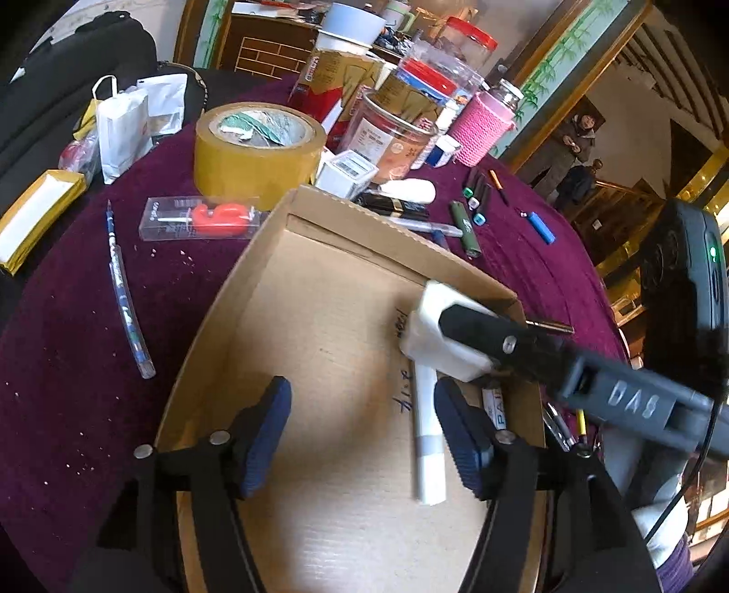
Q: From the camera's point of view, is the shallow cardboard box near <328, 292> more than 23 cm away? True or false?
A: False
Q: Distance from the white marker near <428, 438> to the shallow cardboard box near <328, 292>?
A: 10.9 cm
Q: Point <367, 97> or the white marker near <428, 438>, farther from camera?
A: Point <367, 97>
Q: Depth reading at point <216, 141>?
A: 14.9 cm
Q: I'd like to know the distance between point <216, 141> and point <367, 97>.
A: 14.1 cm
Q: Q: distance between point <449, 168> and point <406, 288>?
A: 30.1 cm
